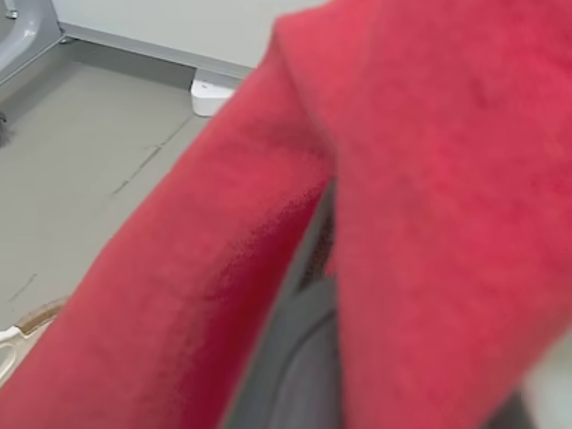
Checking: how far is the surface at (165, 17) from the surface at (87, 76)?
Options: 19.2 centimetres | 11.3 centimetres
-> 19.2 centimetres
depth from camera for the surface at (4, 204)
Options: 79.2 centimetres | 56.4 centimetres | 156.2 centimetres | 111.2 centimetres
-> 79.2 centimetres
Is the separation between the surface at (165, 17) and the camera under 38 centimetres?
Options: Yes | No
-> No
